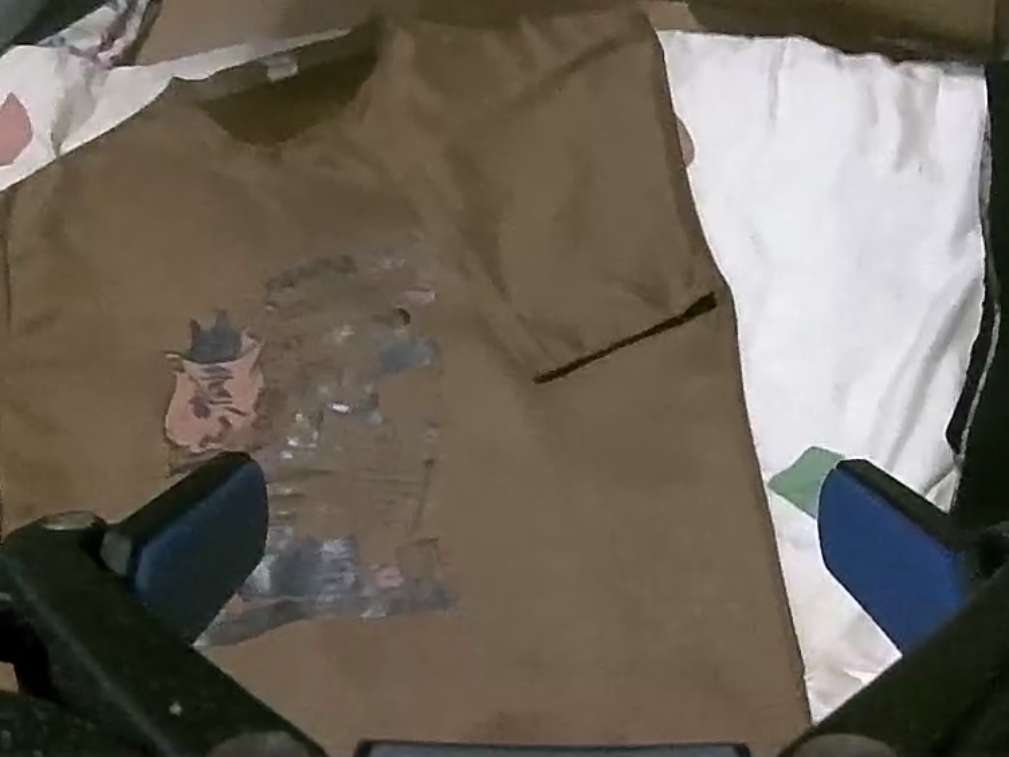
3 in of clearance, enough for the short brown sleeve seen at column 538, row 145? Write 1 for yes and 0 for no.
0
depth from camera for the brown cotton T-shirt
Approximately 25.2 in.
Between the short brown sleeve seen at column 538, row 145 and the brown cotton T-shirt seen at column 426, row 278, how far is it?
Approximately 4.6 in.
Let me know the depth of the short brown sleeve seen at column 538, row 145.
Approximately 26.2 in.
